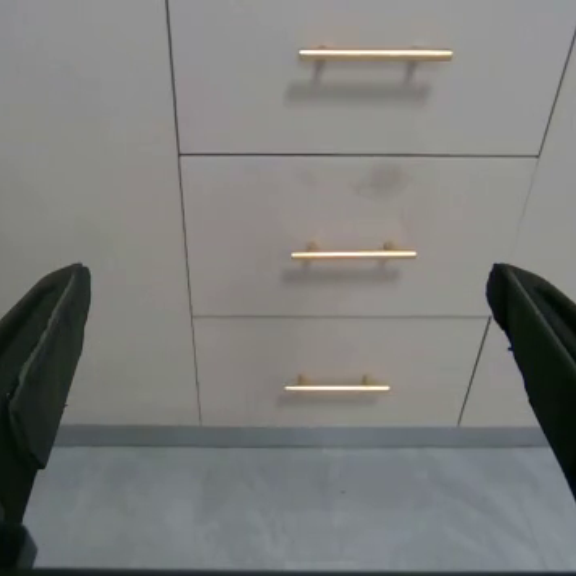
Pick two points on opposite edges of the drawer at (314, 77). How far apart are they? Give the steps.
True size ≈ 39.4 cm
Edges: (175, 77), (559, 77)
Size in pixels = 559 - 175 = 384 px
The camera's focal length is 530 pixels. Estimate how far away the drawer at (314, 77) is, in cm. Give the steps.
Distance = focal length × true size / size in pixels = 530 × 39.4 / 384 = 54.4 cm
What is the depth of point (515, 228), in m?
0.640
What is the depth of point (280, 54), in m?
0.525
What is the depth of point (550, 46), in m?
0.525
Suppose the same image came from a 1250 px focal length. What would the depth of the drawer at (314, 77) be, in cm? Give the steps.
Distance = focal length × true size / size in pixels = 1250 × 39.4 / 384 = 128.3 cm
